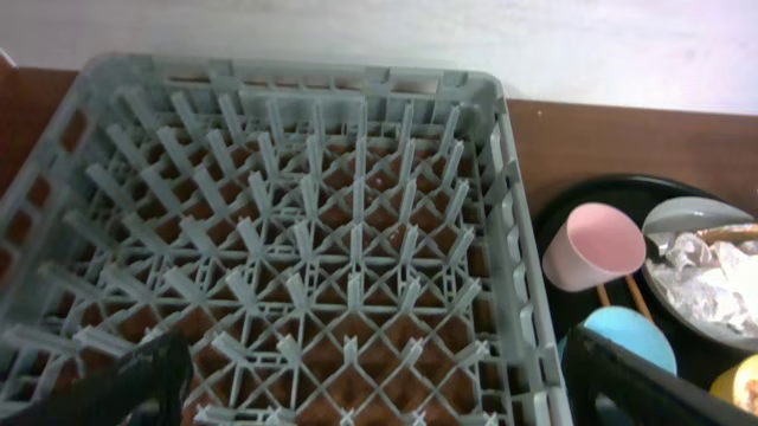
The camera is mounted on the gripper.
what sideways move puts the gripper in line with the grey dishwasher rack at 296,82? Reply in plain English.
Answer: The side-to-side move that centers the gripper on the grey dishwasher rack at 296,82 is 10.5cm to the left.
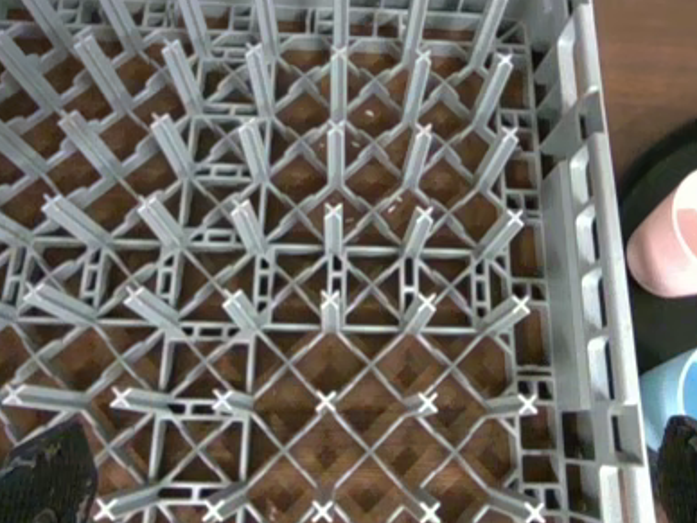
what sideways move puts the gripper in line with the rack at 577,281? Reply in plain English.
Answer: The side-to-side move that centers the gripper on the rack at 577,281 is 12.4cm to the right.
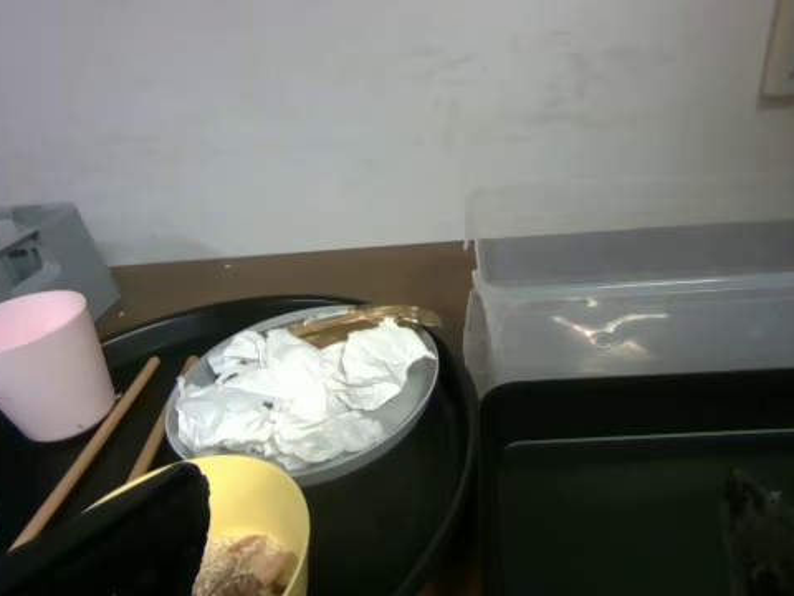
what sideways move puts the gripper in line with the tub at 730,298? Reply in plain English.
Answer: The side-to-side move that centers the gripper on the tub at 730,298 is 14.8cm to the right.
